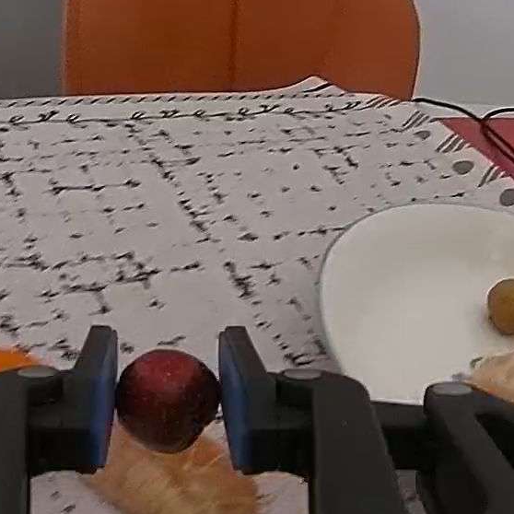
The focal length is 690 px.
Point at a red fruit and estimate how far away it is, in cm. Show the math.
Location: (168, 400)
Edge pixels: (130, 362), (201, 433)
Apparent size = sqrt((201 - 130)**2 + (433 - 362)**2) = 100 px
Physical size ~ 1.9 cm
Depth = focal length * physical size / apparent size = 690 * 1.9 / 100 = 13.1 cm
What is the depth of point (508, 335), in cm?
30.4
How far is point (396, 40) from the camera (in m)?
0.823
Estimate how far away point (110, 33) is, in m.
0.665
